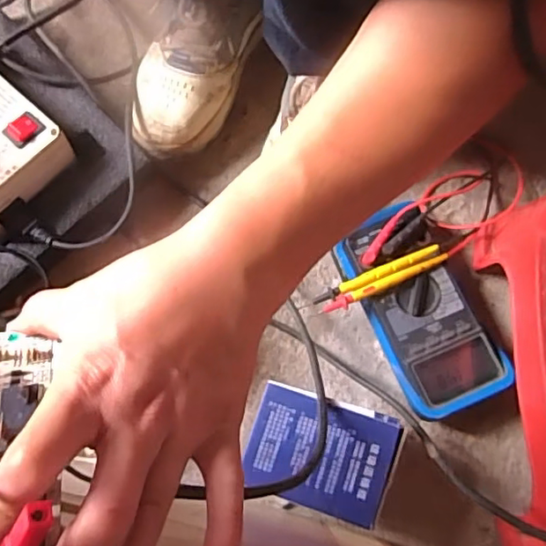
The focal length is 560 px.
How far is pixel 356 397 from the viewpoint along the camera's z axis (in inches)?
21.15

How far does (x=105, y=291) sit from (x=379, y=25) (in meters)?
0.186

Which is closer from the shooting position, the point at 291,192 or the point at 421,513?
the point at 291,192

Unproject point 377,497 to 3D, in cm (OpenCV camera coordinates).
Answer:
(8.0, 17.3, 43.4)

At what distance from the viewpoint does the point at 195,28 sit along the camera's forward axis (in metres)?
0.532

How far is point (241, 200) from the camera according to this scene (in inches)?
10.10

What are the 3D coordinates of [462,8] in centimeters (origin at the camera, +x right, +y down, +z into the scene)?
(8.4, -11.7, 25.0)

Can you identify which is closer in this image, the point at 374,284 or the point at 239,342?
the point at 239,342

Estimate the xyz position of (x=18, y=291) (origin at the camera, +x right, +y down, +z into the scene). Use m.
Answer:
(-0.253, 0.019, 0.559)

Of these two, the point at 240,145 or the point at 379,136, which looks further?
the point at 240,145

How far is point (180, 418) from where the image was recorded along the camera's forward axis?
23.7 cm

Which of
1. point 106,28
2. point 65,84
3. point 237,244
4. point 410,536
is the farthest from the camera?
point 106,28

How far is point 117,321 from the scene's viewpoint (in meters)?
0.238

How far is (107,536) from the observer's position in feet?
0.674

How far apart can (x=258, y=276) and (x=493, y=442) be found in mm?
377

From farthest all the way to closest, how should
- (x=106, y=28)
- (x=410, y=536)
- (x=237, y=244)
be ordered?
1. (x=106, y=28)
2. (x=410, y=536)
3. (x=237, y=244)

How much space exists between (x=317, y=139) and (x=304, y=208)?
3.3 centimetres

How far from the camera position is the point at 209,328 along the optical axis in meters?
0.246

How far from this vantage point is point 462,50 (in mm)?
256

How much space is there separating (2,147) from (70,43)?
206 mm

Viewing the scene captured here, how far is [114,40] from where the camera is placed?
0.631 metres

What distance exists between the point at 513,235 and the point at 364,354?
176 mm

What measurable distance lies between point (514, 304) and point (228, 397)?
29.9cm
